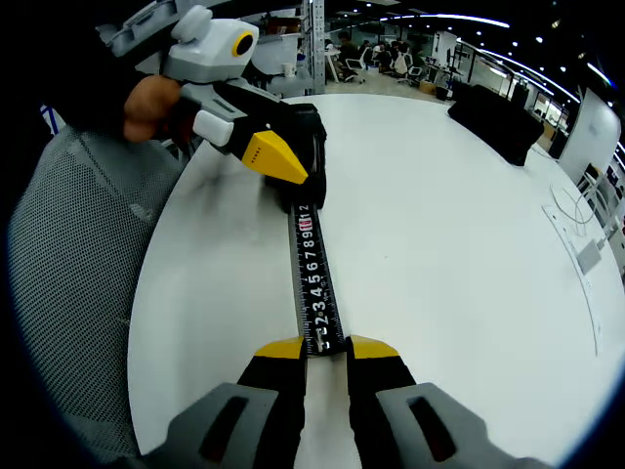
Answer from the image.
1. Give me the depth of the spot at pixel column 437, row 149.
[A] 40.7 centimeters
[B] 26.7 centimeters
B
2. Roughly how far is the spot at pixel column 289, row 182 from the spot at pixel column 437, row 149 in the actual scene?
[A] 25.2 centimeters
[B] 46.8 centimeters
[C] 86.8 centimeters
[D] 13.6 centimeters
A
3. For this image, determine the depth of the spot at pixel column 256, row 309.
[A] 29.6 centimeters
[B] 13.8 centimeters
B
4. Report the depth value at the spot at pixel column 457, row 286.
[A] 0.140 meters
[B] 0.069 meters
A
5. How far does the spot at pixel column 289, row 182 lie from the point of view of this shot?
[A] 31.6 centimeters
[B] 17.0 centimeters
B
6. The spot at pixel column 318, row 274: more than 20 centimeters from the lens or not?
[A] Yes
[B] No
B
